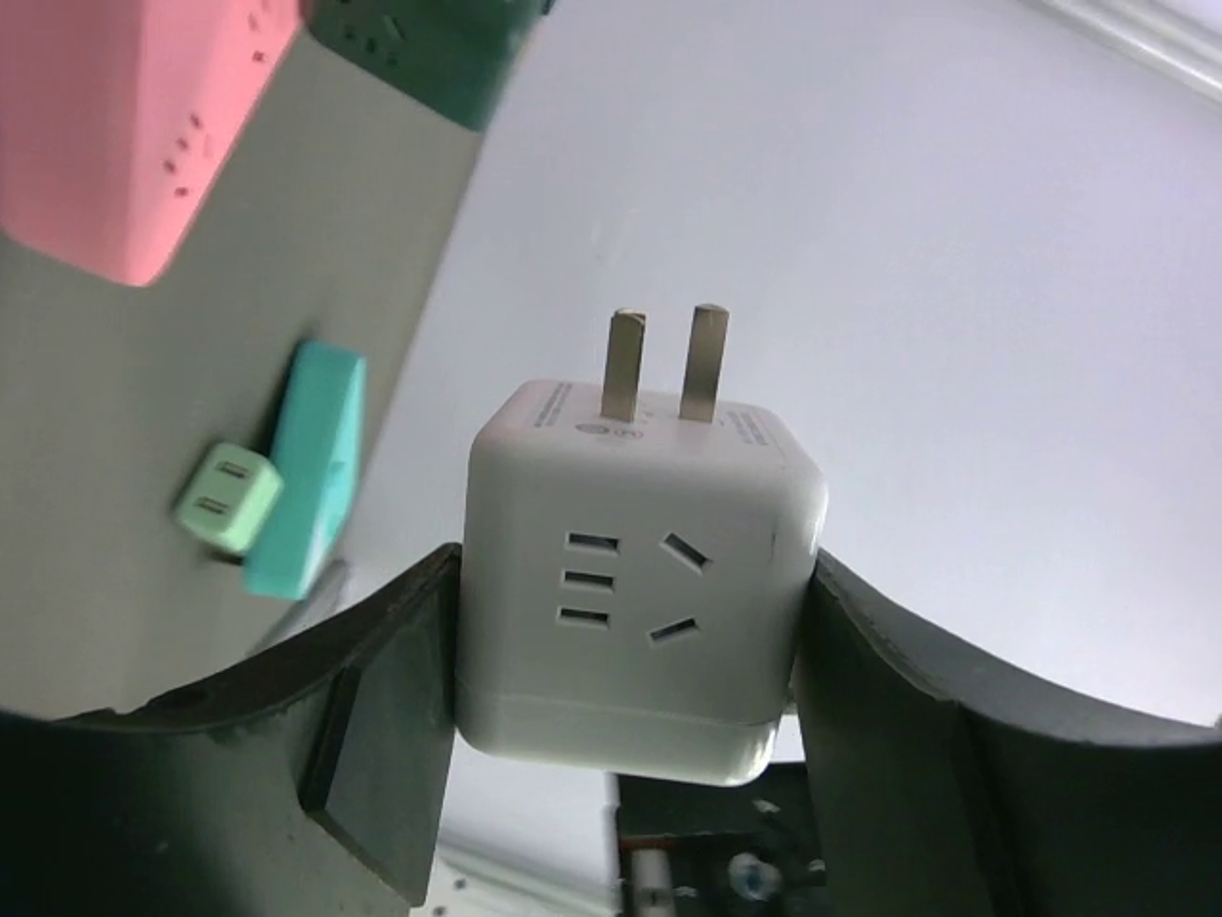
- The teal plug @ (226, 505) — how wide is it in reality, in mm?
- 39 millimetres
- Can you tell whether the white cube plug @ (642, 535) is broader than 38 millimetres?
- Yes
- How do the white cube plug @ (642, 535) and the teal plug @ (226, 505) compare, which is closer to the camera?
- The white cube plug
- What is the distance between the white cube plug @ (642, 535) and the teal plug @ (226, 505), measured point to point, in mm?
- 280 millimetres
